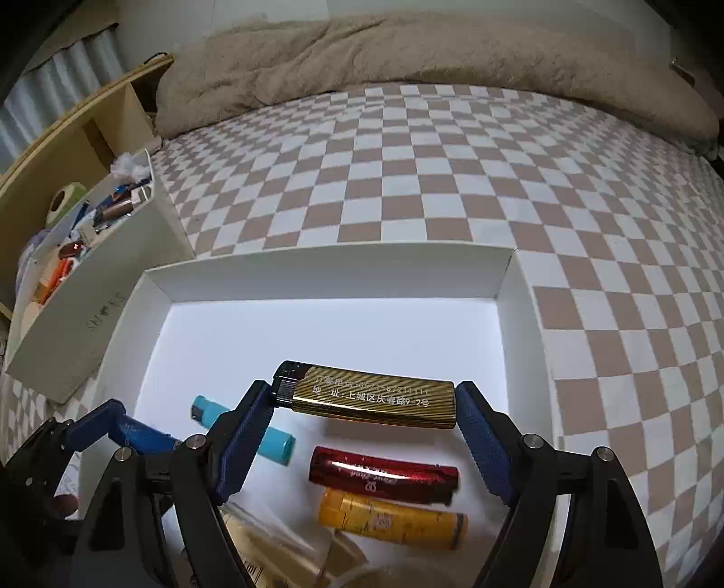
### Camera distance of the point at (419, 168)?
28.5cm

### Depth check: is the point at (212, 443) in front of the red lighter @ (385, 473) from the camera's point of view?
yes

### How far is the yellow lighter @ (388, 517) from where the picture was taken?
11.4cm

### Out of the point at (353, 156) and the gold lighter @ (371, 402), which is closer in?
the gold lighter @ (371, 402)

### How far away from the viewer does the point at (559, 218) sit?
22.0cm

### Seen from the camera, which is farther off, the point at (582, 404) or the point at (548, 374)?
the point at (582, 404)

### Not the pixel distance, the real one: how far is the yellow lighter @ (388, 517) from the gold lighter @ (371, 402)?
6.9cm

